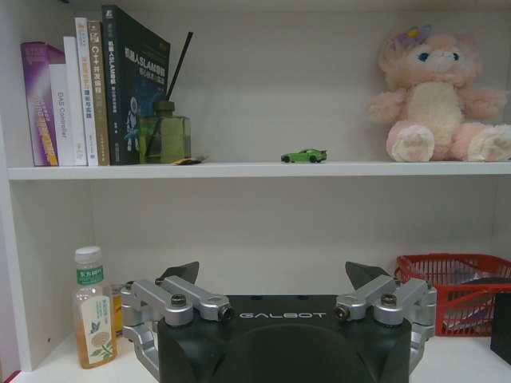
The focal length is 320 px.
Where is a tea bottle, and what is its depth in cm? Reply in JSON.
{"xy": [93, 309], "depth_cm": 52.3}
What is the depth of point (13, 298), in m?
0.50
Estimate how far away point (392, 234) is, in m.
0.75
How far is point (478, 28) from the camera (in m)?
0.69
